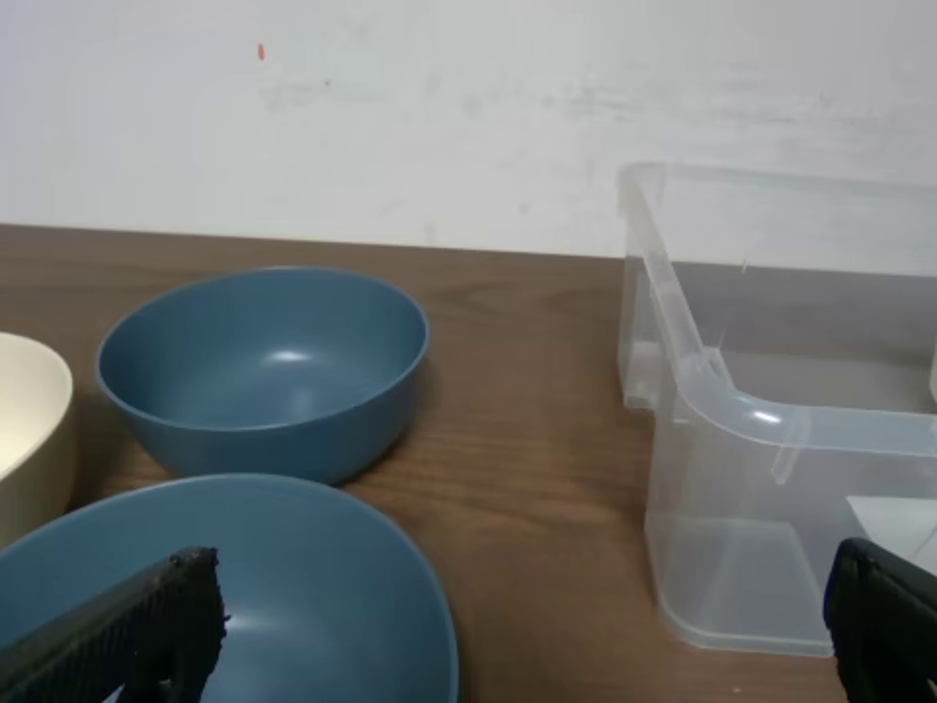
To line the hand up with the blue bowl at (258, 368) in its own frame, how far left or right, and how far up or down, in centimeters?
Move 16.1 centimeters left and 11.3 centimeters down.
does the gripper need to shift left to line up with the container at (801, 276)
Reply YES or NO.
NO
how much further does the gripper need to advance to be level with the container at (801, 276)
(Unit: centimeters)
Looks like 34.8 centimeters.
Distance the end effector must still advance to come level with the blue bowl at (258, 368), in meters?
About 0.285 meters.
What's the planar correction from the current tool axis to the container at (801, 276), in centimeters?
Move the gripper 20.1 centimeters right and 7.3 centimeters down.
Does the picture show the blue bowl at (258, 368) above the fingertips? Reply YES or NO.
YES.
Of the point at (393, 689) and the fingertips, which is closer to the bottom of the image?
The point at (393, 689) is closer to the bottom edge than the fingertips.
